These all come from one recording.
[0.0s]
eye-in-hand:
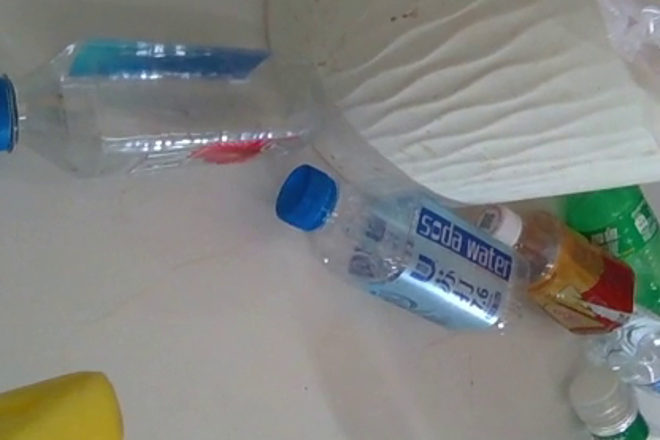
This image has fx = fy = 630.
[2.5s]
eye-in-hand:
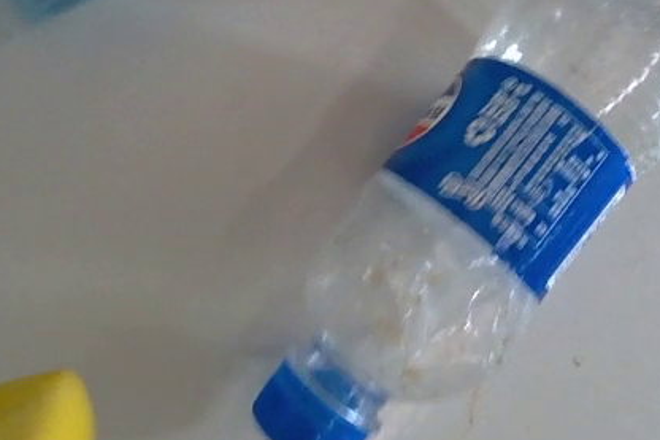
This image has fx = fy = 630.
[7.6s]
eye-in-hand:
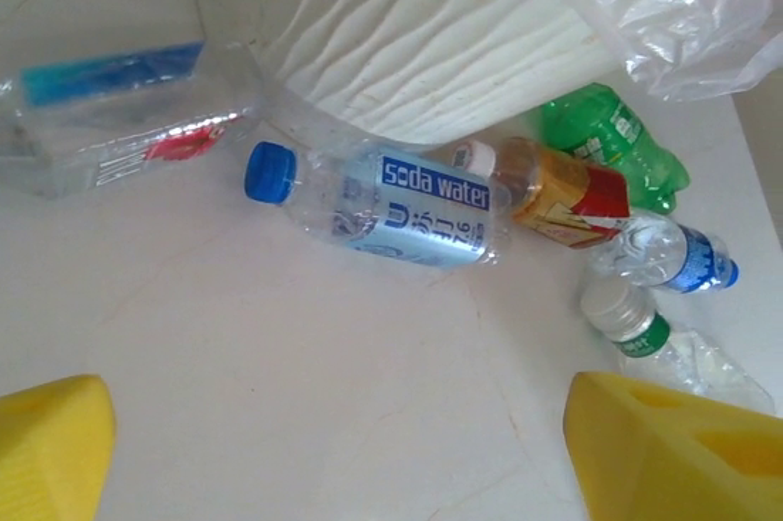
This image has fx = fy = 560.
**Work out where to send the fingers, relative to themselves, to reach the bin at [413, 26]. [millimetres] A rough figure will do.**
right: 31, up: 36, forward: 160

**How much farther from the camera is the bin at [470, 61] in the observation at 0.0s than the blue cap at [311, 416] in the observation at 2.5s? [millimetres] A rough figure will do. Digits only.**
103

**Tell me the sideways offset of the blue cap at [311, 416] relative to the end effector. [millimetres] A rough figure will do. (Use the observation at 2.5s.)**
left: 21

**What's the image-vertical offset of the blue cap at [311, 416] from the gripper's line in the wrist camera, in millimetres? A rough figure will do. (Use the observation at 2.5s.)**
down: 48

